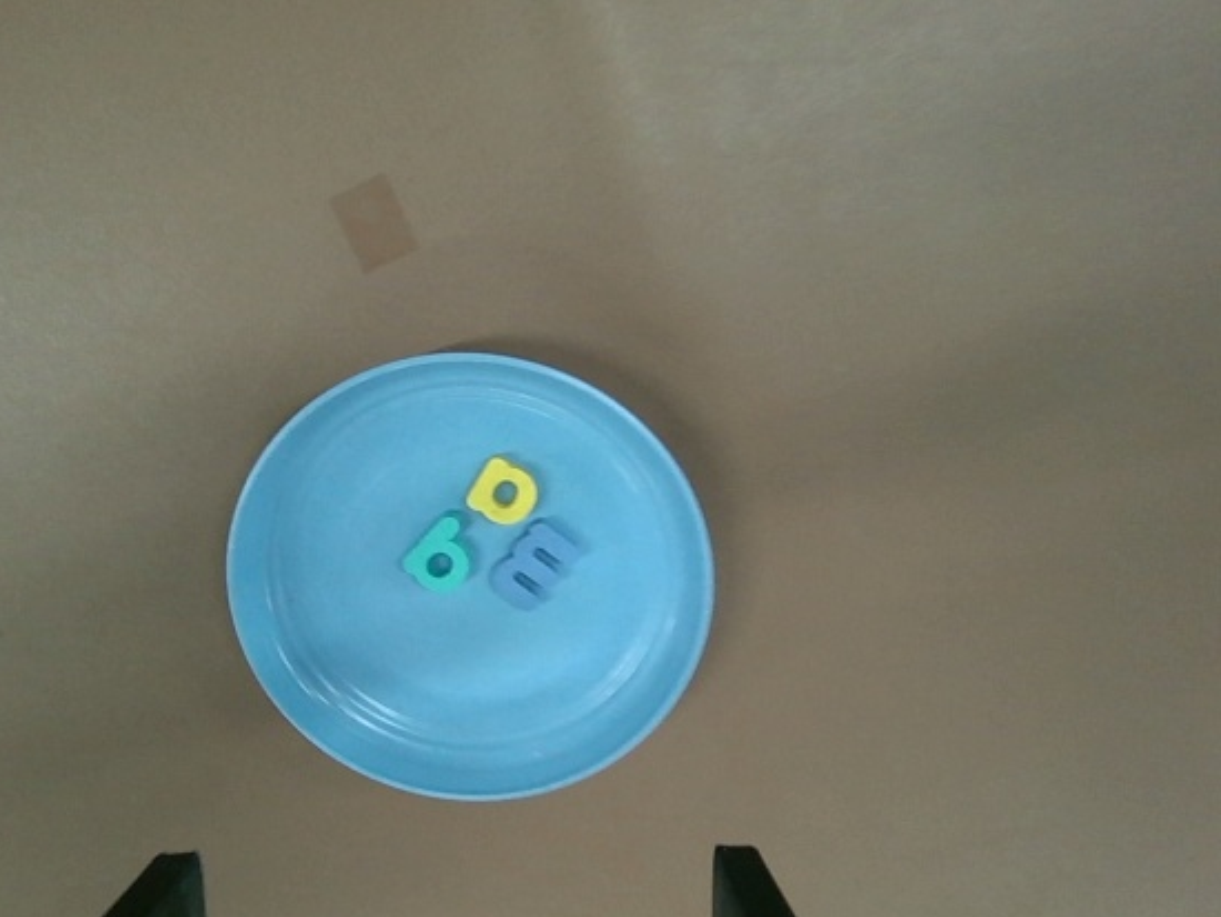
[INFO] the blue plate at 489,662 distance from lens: 38.5 centimeters
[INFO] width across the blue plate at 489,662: 19.5 centimeters
